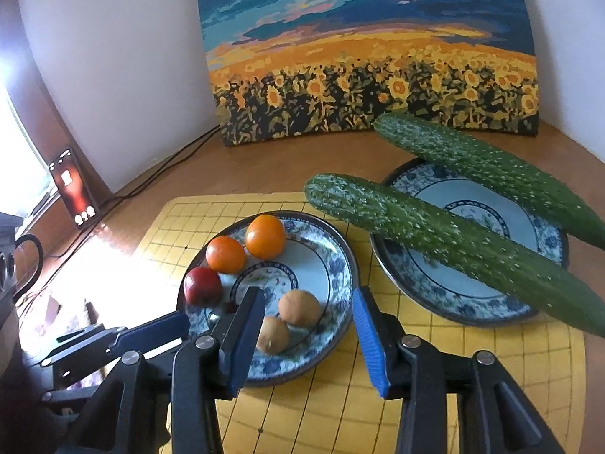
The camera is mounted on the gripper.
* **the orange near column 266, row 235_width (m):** 0.03
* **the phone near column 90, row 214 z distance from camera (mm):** 376
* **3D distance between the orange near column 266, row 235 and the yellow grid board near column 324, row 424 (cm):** 14
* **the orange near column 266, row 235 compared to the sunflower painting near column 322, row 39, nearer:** orange
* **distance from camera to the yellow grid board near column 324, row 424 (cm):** 12
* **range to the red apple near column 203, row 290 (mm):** 176
